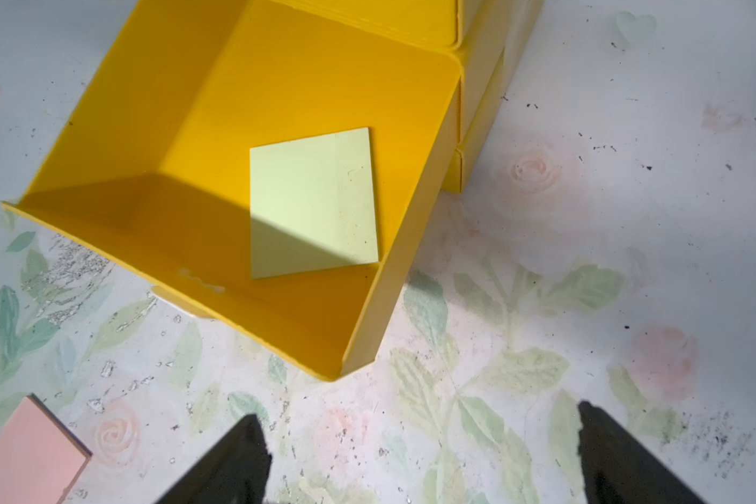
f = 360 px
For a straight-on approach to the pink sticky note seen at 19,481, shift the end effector 12 inches left and 8 inches down.
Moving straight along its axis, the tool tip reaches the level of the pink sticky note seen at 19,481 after 4 inches.
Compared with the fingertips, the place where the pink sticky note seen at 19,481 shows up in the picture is lower.
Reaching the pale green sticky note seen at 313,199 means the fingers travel 2 inches left, 0 inches up and 5 inches forward.
